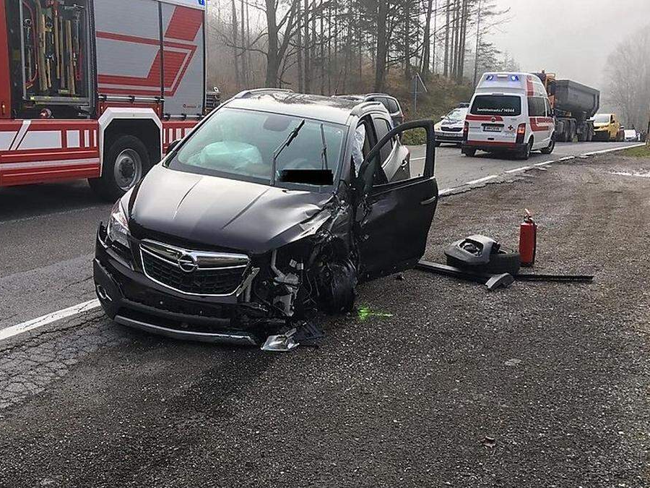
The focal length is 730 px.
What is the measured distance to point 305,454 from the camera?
344 centimetres

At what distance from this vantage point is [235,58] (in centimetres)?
4614

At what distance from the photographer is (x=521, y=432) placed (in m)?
3.79

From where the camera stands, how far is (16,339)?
4.70 meters

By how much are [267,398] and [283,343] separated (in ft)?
2.53

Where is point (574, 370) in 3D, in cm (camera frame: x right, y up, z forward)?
(156, -79, 468)

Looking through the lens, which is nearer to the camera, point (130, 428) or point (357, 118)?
point (130, 428)

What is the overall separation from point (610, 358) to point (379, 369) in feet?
5.17

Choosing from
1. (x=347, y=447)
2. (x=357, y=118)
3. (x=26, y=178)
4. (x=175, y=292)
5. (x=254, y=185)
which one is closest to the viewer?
(x=347, y=447)

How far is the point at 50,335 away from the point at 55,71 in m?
5.57

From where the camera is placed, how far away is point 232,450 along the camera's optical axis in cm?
342

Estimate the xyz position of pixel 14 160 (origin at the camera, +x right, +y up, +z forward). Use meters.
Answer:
(-3.80, 1.02, 8.79)

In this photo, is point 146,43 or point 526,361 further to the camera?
point 146,43

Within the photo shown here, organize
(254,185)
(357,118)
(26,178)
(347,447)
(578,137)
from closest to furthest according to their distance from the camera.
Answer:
(347,447)
(254,185)
(357,118)
(26,178)
(578,137)

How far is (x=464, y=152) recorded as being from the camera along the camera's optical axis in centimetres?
2144

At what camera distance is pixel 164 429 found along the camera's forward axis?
3.59m

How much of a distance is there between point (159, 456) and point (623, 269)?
18.2 ft

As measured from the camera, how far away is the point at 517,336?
5.28m

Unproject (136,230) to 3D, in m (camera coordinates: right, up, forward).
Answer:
(-1.23, 0.09, 4.73)

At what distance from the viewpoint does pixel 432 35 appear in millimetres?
48526

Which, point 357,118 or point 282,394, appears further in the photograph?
point 357,118

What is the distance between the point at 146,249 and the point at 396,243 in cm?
230

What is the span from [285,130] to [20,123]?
4359mm
